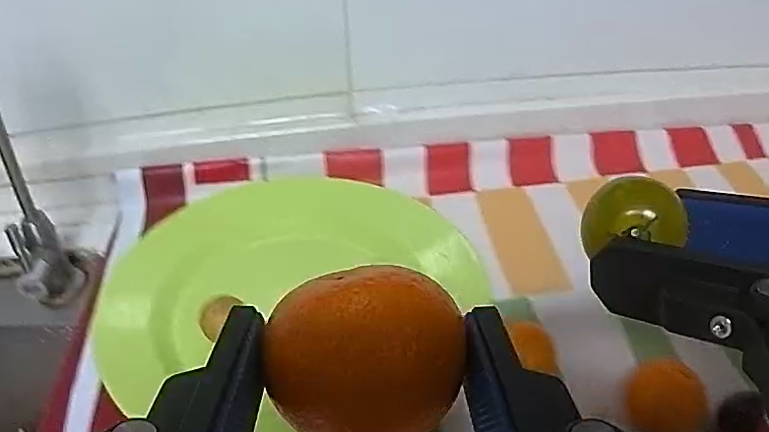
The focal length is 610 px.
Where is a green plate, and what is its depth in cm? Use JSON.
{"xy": [257, 239], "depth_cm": 38.0}
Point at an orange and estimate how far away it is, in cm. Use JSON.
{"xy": [366, 350], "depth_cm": 9.8}
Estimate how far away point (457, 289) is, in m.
0.324
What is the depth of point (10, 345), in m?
0.336
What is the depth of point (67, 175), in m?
0.423
